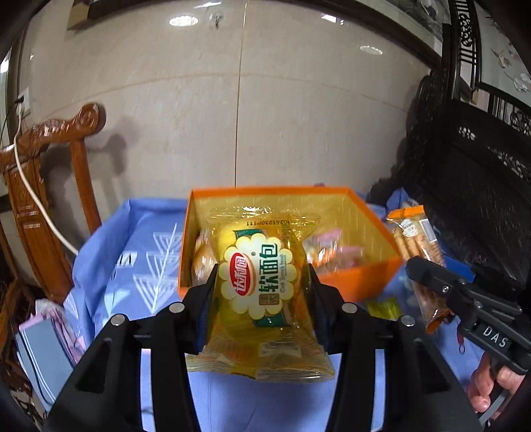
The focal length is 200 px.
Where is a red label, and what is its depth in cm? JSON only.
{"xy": [240, 266], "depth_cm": 9.3}
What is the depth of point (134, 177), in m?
0.438
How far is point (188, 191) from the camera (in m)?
0.496
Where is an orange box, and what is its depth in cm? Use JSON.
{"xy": [338, 207], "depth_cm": 45.3}
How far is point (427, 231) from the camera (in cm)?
12.5
